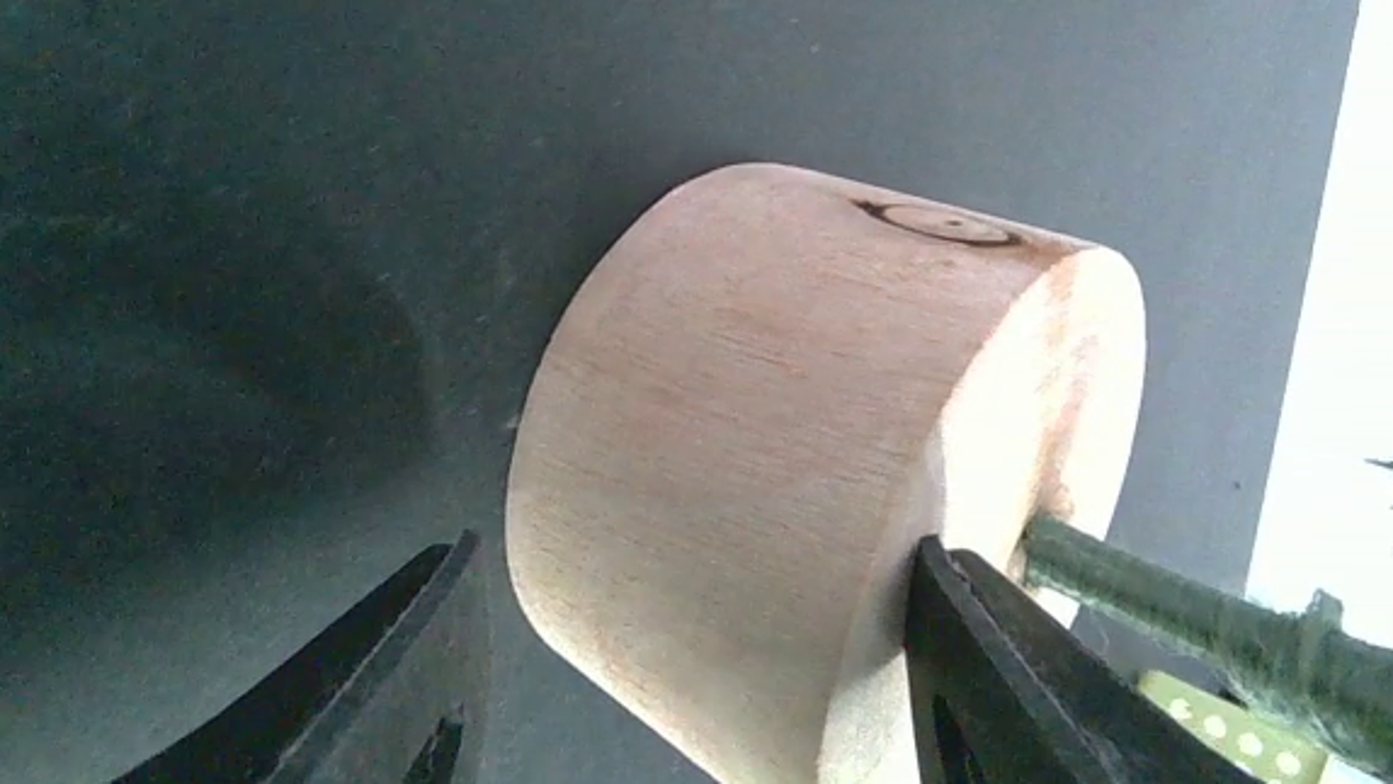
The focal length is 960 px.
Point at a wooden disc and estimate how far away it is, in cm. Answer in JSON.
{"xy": [814, 455], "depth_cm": 9.5}
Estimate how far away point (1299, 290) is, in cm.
54.5
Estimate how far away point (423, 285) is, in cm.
10.1
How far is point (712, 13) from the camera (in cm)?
12.3
